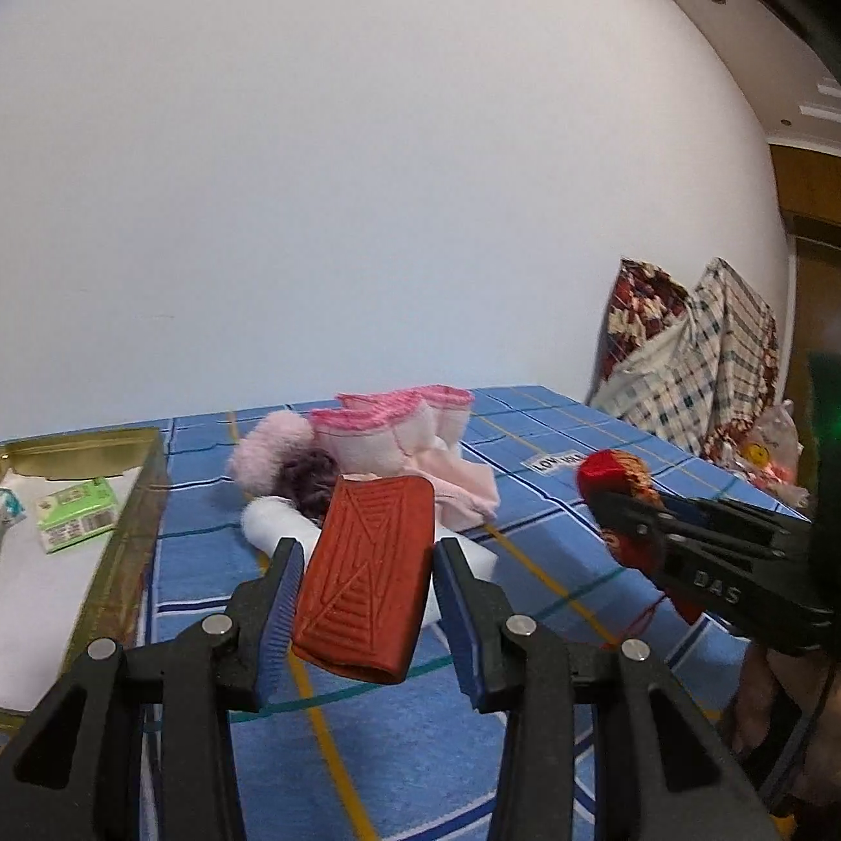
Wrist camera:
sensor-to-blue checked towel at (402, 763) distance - 0.12 m
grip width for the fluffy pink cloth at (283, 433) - 0.03 m
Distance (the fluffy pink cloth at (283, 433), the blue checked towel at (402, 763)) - 0.21 m
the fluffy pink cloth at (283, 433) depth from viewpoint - 0.27 m
